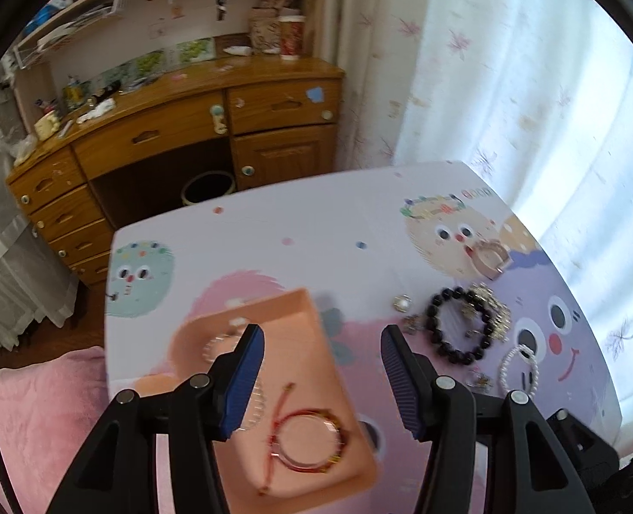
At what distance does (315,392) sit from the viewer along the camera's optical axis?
217mm

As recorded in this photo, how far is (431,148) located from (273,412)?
1.869ft

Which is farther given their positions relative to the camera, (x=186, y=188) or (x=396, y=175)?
(x=186, y=188)

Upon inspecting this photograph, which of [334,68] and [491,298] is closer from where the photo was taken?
[491,298]

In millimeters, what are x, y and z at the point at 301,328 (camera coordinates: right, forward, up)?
(-14, 254, -70)

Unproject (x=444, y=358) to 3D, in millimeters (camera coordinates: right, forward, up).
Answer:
(135, 241, -106)

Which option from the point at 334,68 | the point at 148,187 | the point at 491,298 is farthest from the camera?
the point at 148,187

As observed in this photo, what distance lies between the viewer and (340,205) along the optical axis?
1.203 ft

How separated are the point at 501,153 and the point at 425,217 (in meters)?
0.23

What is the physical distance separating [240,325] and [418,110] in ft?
1.67

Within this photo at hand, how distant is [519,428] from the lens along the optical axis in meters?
0.05

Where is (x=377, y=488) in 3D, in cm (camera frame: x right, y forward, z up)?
(5.4, 16.2, -20.5)

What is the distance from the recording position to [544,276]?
31.3 centimetres

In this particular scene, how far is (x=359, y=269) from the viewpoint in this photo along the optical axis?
30.3 cm

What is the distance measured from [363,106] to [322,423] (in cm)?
72.6

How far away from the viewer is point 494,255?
315 mm

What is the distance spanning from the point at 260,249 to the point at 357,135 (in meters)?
0.57

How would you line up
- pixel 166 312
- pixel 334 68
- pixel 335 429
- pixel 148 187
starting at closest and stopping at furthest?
pixel 335 429 < pixel 166 312 < pixel 334 68 < pixel 148 187

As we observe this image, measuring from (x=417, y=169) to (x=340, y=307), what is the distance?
31.8 cm

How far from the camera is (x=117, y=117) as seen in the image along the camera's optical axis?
19.14 inches

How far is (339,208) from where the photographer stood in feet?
1.19

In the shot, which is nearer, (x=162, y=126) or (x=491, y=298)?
(x=491, y=298)

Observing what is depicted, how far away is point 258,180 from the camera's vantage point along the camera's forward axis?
85.3 centimetres
